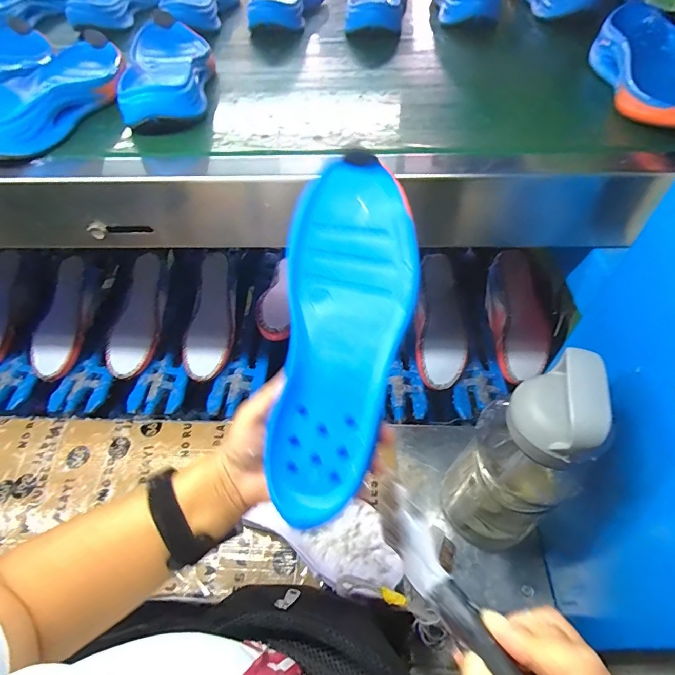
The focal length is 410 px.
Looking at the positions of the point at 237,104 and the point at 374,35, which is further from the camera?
the point at 374,35

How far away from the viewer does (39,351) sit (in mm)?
757

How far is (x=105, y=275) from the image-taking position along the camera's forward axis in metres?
0.82

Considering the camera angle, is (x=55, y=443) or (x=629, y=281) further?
(x=55, y=443)

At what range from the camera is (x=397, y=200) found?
1.022 feet

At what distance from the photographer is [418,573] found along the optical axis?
207 mm

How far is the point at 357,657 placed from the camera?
350 mm

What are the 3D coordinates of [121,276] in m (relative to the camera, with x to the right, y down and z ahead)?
(-0.434, -0.123, 0.816)

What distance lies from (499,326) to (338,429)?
53.5 centimetres

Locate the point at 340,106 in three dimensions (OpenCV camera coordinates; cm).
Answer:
(0.3, -26.6, 46.9)

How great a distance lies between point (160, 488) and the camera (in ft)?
1.09

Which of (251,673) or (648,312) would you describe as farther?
(648,312)

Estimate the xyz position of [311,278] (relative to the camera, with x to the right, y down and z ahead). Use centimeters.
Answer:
(-2.0, -4.6, 31.4)

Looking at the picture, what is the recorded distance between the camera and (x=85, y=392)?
0.73 meters

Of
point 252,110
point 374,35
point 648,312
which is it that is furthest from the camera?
point 374,35

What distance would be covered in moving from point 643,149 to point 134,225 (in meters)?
0.50

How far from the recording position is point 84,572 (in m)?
0.29

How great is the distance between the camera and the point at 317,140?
419mm

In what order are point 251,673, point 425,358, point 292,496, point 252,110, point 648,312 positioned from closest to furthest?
point 251,673 → point 292,496 → point 648,312 → point 252,110 → point 425,358

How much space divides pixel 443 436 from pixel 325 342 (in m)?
0.38

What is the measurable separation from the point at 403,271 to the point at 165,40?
21.07 inches

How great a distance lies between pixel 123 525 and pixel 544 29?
0.85m

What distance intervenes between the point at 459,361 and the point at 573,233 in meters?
0.32
